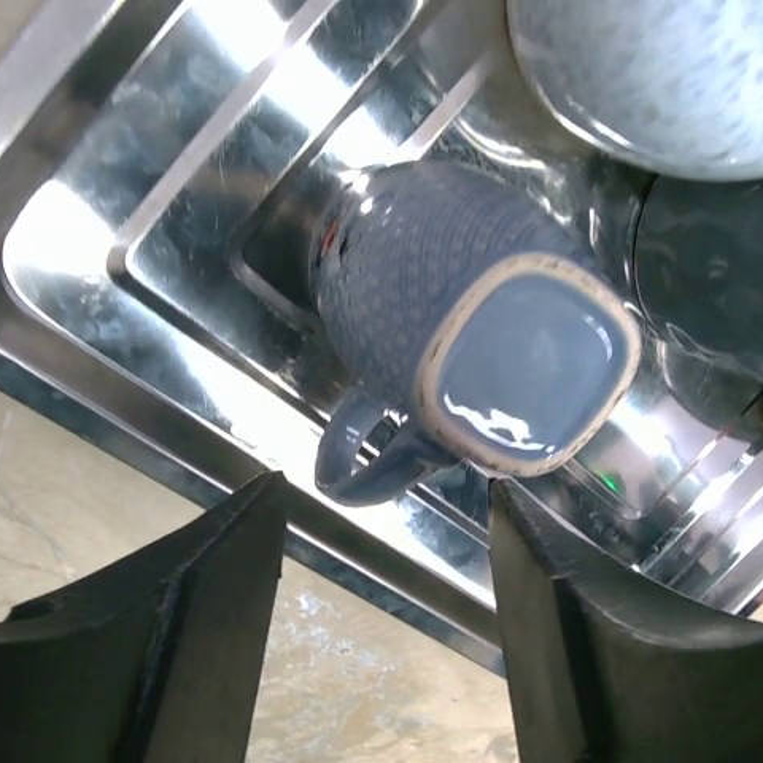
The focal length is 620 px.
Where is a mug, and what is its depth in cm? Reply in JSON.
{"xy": [476, 321], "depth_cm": 11.3}
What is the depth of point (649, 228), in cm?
20.9
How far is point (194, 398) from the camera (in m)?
0.193
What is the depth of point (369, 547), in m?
0.230
